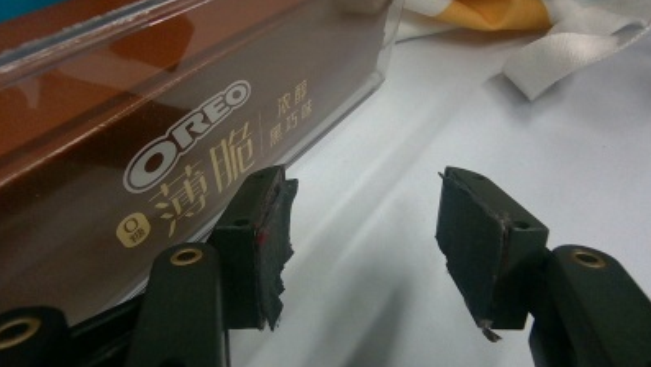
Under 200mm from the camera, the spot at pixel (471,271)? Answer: Yep.
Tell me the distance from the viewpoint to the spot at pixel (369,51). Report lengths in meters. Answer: 0.159m.
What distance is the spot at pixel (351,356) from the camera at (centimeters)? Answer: 10.4cm.
